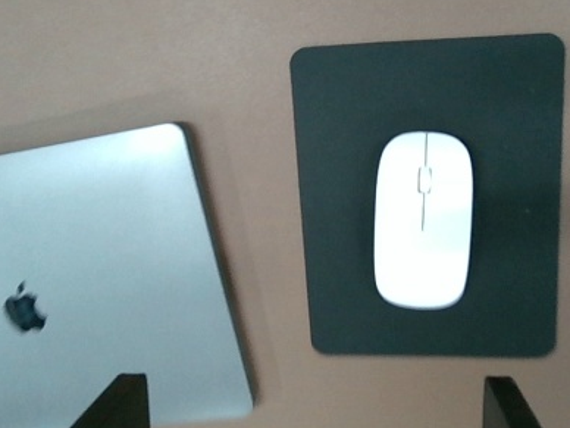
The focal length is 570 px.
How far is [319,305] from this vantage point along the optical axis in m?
0.391

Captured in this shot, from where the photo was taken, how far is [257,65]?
356 millimetres

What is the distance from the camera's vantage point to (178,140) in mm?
369

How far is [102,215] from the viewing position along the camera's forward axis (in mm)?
396

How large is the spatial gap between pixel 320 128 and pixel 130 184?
131mm

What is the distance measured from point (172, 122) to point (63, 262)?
127 mm

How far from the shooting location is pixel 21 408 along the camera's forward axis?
1.512 ft

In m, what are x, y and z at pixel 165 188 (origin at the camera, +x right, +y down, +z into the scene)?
(-0.076, -0.017, 0.380)

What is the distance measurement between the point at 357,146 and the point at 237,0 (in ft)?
0.379

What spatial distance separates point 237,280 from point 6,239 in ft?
0.536

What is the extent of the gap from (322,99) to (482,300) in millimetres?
167

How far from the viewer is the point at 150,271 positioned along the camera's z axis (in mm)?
400

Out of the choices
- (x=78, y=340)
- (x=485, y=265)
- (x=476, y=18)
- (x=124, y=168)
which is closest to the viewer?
(x=476, y=18)

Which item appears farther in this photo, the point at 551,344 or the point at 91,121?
the point at 91,121

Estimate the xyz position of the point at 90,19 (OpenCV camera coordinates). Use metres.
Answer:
(-0.123, -0.124, 0.372)

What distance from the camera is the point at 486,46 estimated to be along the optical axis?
32.1cm

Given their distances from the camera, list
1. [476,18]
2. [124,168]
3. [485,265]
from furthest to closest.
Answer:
[124,168] → [485,265] → [476,18]

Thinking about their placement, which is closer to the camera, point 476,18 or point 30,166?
point 476,18

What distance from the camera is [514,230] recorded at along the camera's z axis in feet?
1.138

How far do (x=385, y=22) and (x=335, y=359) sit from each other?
0.228 m

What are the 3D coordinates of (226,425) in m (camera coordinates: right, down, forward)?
(-0.041, 0.156, 0.434)

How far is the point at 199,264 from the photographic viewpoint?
0.390 m

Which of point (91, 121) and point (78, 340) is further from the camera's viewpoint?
point (78, 340)
